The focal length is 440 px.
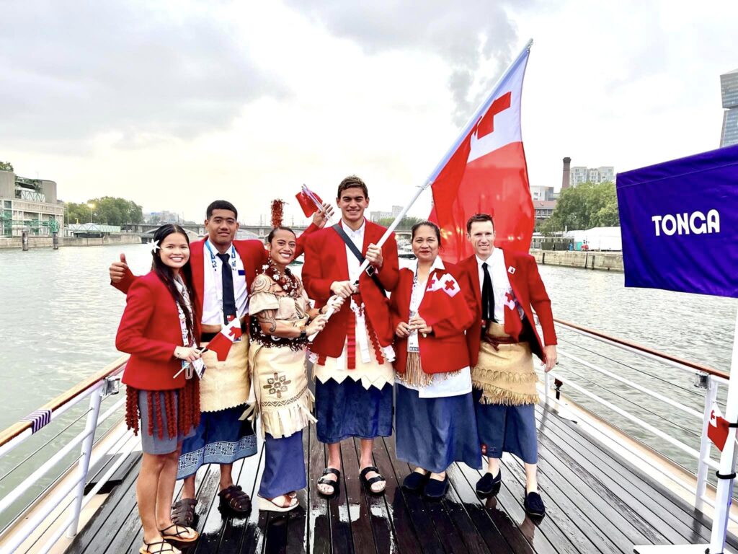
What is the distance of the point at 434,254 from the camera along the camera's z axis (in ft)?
8.92

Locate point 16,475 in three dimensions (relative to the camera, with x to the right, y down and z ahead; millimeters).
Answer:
(-5451, 3068, 6828)

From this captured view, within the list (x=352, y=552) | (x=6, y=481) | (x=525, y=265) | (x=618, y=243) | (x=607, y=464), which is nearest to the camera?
(x=352, y=552)

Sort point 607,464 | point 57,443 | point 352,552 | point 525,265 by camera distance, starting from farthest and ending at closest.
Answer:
point 57,443 → point 607,464 → point 525,265 → point 352,552

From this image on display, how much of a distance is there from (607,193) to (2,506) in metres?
62.9

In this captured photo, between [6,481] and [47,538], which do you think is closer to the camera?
[47,538]

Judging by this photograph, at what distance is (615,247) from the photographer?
43.1 meters

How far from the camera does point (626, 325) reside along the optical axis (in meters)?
16.8

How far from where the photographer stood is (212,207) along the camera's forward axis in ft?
8.11

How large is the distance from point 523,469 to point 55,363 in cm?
1381

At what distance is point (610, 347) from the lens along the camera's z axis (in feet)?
42.1

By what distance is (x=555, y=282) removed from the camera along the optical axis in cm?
2922

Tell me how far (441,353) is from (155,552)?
1802 millimetres

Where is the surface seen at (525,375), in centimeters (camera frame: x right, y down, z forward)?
(95, 60, 269)

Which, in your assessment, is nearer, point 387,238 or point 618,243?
point 387,238

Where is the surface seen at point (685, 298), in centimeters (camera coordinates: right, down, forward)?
(1653, 111, 2311)

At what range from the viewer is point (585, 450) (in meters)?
3.49

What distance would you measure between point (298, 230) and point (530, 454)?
19.4 metres

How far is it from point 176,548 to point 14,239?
68494 mm

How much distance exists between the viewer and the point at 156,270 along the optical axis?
2.12 meters

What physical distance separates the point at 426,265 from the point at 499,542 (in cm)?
158

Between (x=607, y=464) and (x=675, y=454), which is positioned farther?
(x=675, y=454)

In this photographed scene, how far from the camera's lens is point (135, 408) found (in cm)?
206
